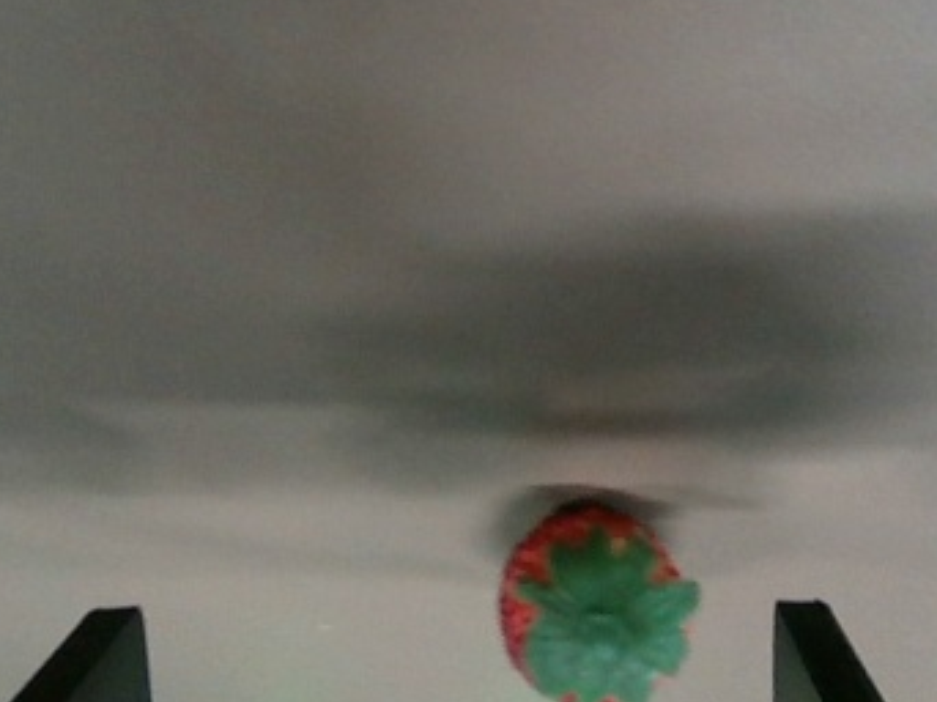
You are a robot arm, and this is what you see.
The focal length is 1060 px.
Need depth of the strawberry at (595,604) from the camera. About 6.4 in.
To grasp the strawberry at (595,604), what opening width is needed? About 1.2 in.
